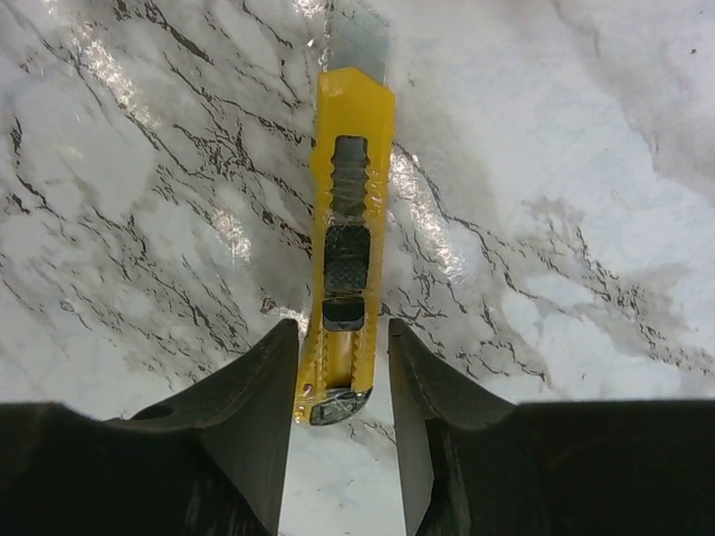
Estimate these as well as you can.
Find the depth of the spot at (584, 149). [centimeters] Just the number.

14.6

what depth is the spot at (229, 467) at
[centimeters] Just the number.

7.1

Based on this photo, what's the distance between the spot at (229, 467) and the spot at (62, 490), in centimeters? Just the number.

3.6

